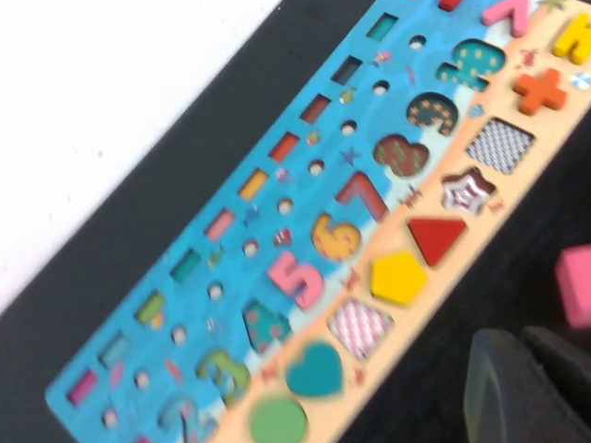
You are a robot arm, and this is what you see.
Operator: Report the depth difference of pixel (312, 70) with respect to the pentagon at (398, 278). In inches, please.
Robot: 4.2
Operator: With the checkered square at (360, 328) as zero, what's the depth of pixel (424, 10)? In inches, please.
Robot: 3.6
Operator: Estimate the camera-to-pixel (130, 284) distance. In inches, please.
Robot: 17.2
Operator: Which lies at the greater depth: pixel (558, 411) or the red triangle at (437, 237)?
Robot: red triangle at (437, 237)
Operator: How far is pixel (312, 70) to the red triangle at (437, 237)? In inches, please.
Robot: 7.2
